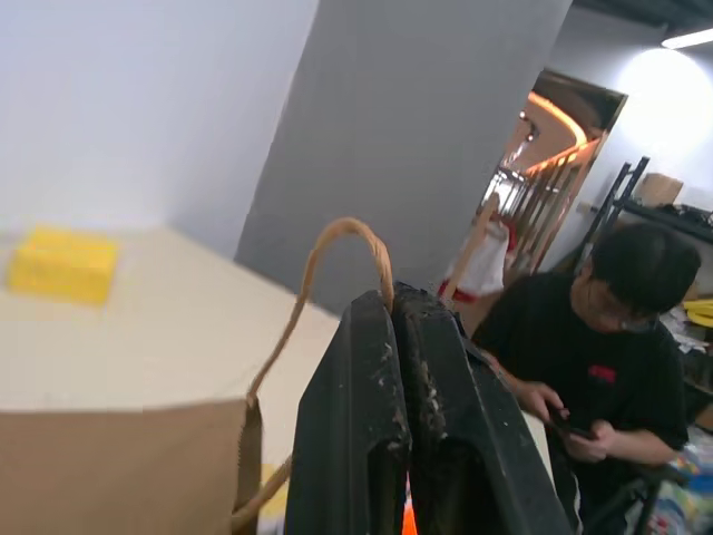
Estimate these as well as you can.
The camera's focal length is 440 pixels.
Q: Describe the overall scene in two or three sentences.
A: A black gripper is at a brown bag's looped handle, above a pale tabletop with a yellow object on it. To the right, a person in a black T-shirt looks down at a device in their hands. Behind them are cluttered shelves and an opening that shows a warm, curved light.
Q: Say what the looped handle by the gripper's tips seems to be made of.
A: Twisted brown paper cord
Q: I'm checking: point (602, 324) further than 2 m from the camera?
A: No.
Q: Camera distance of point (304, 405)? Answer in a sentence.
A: Point (304, 405) appears at a camera distance of 0.068 m.
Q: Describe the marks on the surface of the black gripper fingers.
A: Pale scuffs and worn patches
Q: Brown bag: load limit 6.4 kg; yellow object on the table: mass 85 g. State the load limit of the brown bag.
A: The brown bag's load limit is 6.4 kg.
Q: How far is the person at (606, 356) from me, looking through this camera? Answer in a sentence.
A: The camera's distance to the person at (606, 356) comes out to 0.939 m.
